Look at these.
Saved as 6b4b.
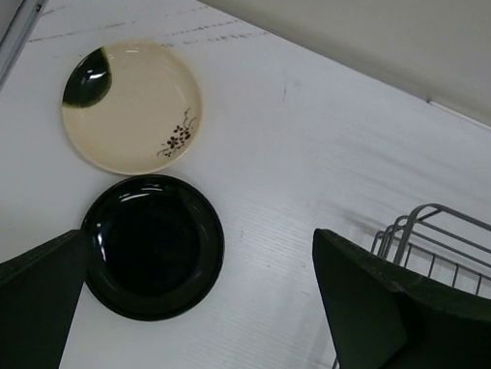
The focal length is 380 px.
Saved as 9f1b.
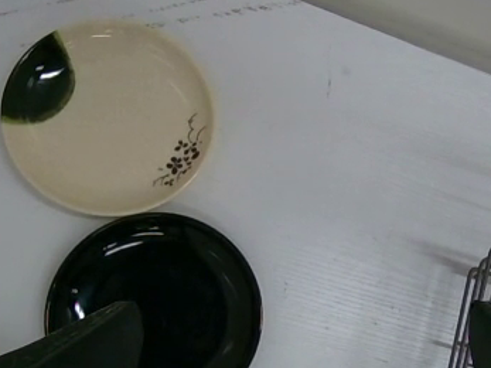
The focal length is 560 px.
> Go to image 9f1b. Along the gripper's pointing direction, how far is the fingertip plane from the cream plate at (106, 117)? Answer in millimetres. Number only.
262
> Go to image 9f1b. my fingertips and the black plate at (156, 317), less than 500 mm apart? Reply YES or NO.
YES
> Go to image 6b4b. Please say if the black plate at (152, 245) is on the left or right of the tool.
left
